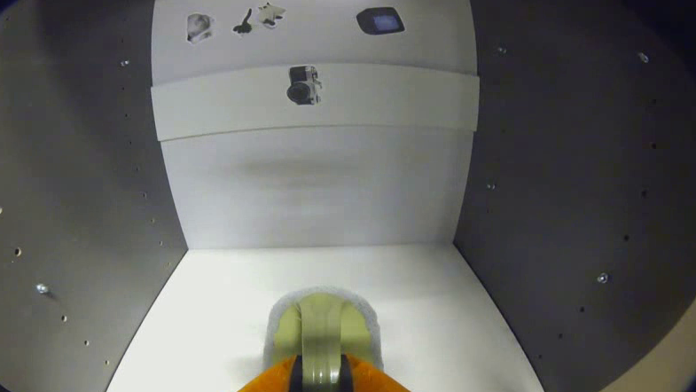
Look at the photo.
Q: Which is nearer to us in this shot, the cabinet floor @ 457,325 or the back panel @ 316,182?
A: the cabinet floor
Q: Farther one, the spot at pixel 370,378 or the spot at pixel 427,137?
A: the spot at pixel 427,137
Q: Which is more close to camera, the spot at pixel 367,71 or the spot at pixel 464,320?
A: the spot at pixel 464,320
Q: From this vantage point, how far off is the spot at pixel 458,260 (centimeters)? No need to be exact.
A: 33 centimetres
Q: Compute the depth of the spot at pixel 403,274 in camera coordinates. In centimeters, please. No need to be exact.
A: 30 centimetres
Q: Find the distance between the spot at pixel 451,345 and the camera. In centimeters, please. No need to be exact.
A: 20 centimetres
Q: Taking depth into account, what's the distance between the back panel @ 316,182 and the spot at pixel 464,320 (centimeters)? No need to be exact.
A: 22 centimetres
